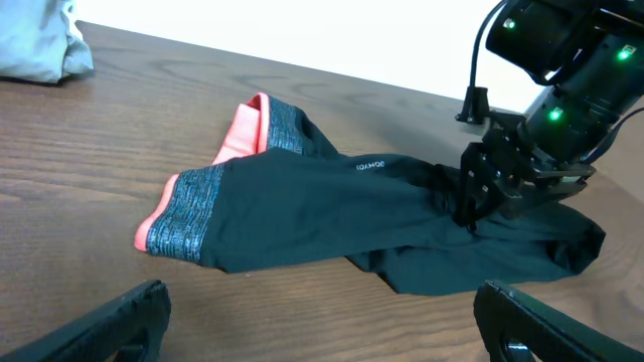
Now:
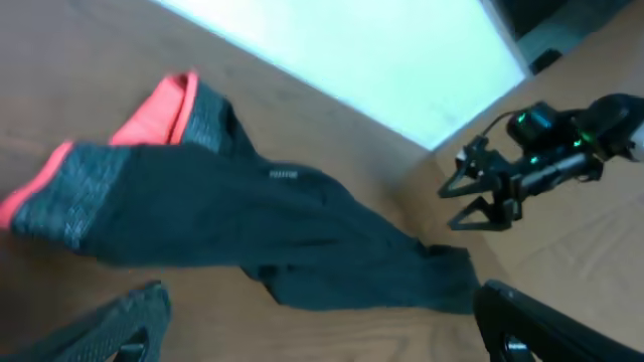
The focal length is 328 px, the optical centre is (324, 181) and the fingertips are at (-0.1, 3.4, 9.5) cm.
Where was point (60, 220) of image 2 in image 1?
[181, 236]
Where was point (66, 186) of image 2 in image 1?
[180, 207]
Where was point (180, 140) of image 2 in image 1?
[265, 150]
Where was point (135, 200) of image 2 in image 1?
[237, 209]
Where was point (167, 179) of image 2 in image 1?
[261, 185]
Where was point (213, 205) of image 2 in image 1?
[308, 202]
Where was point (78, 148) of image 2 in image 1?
[184, 174]
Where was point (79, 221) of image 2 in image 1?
[196, 235]
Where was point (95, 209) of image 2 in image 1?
[205, 223]
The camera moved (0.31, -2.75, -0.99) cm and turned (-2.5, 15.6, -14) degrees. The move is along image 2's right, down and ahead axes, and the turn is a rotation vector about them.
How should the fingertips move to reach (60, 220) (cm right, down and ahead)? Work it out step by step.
In image 1: (181, 236)
Lens distortion: small
With the camera's turn undone = (181, 236) rotated by (2.5, -15.6, 14) degrees = (49, 175)
Parallax in y = 175 - 220 = -45 px
Pixels from centre = 175 - 181 = -6 px
Depth = (focal length * move down - pixels from centre * move ahead) / parallax = (328 * (-2.75) - (-6) * (-0.99)) / (-45) = (-902 - 5.94) / (-45) = -907.94 / (-45) = 20.2 cm
Right of the camera ~ -16.5 cm
Down from the camera ~ 2.4 cm
From the fingertips = (right, down, depth) - fingertips = (-16.5, 2.4, 20.2) - (-0.1, 3.4, 9.5) = (-16.4, -1.0, 10.7) cm
Would closing now pinch that exact spot? no
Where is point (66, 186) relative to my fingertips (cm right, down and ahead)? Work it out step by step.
In image 1: (180, 207)
Lens distortion: small
With the camera's turn undone = (180, 207) rotated by (2.5, -15.6, 14) degrees = (56, 142)
Parallax in y = 142 - 186 = -44 px
Pixels from centre = 142 - 181 = -39 px
Depth = (focal length * move down - pixels from centre * move ahead) / parallax = (328 * (-2.75) - (-39) * (-0.99)) / (-44) = (-902 - 38.61) / (-44) = -940.61 / (-44) = 21.4 cm
Right of the camera ~ -17.1 cm
Down from the camera ~ 0.3 cm
From the fingertips = (right, down, depth) - fingertips = (-17.1, 0.3, 21.4) - (-0.1, 3.4, 9.5) = (-17.0, -3.1, 11.9) cm
Would closing now pinch that exact spot? no
